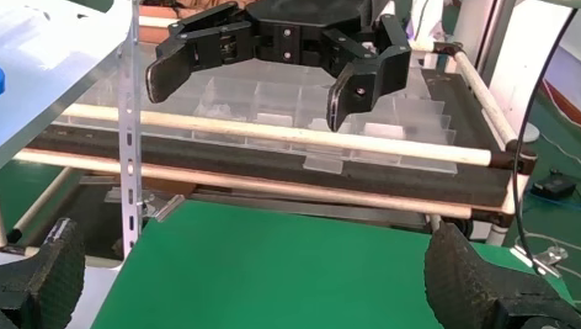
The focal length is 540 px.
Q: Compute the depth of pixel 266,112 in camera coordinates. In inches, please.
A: That's 43.1in.
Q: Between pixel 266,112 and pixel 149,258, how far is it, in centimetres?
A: They're about 48.1cm apart.
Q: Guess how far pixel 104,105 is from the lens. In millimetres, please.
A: 1048mm, roughly.
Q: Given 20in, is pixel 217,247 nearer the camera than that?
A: Nope
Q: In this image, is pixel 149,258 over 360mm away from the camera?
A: Yep
